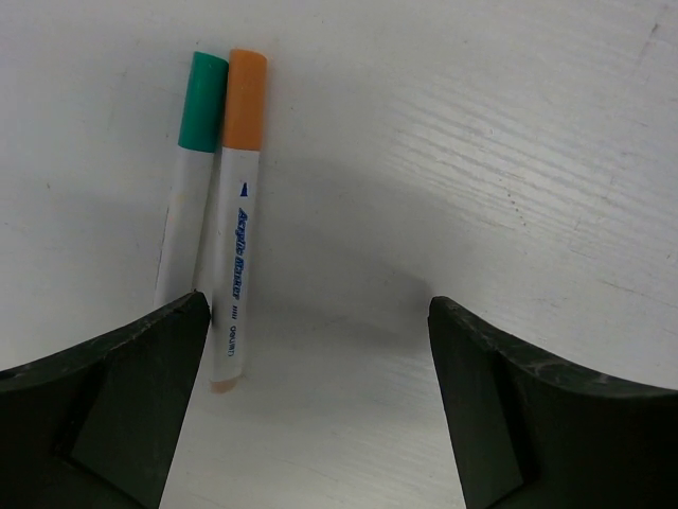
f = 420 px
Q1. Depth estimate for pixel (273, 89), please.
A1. around 14 centimeters

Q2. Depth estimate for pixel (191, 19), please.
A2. around 14 centimeters

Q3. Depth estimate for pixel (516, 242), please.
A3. around 15 centimeters

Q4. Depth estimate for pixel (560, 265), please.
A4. around 15 centimeters

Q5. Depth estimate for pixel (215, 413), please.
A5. around 17 centimeters

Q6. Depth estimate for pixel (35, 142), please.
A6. around 15 centimeters

